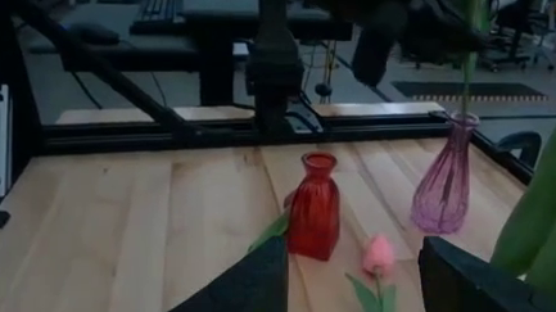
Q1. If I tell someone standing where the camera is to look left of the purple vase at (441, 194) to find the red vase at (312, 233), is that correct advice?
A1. yes

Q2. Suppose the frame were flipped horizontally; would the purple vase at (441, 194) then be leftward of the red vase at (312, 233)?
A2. yes

